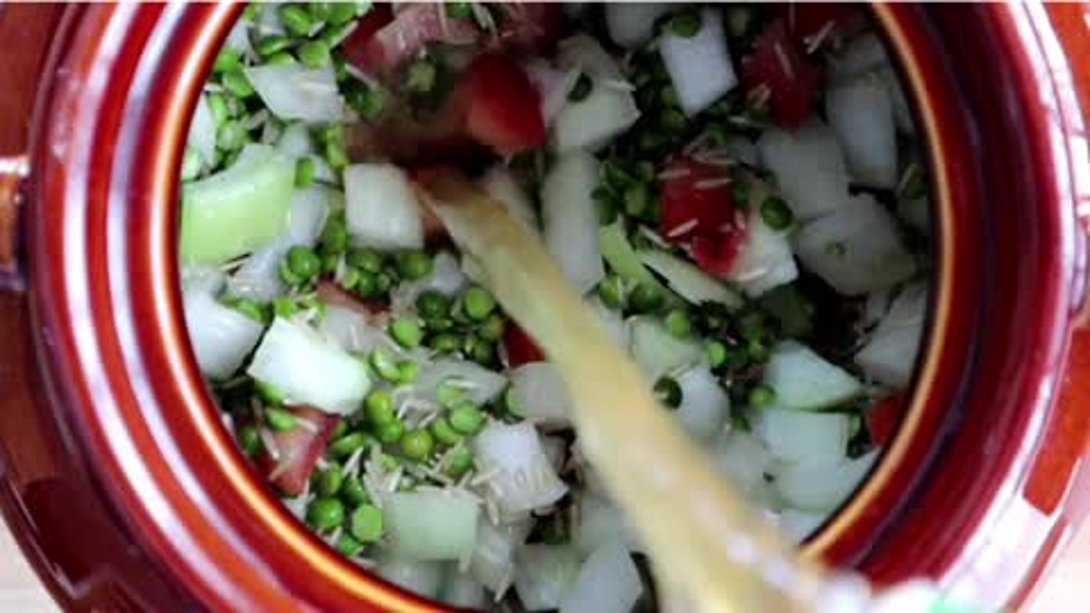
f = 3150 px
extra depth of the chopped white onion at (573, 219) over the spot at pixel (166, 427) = 3.8 inches
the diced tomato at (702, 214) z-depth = 25.3 inches
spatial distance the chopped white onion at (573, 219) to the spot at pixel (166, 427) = 5.0 inches
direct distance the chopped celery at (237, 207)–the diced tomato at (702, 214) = 3.8 inches
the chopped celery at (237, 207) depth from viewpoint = 24.1 inches
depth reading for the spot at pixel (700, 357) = 25.3 inches
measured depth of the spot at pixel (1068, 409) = 22.4 inches
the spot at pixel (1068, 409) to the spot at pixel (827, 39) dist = 3.9 inches
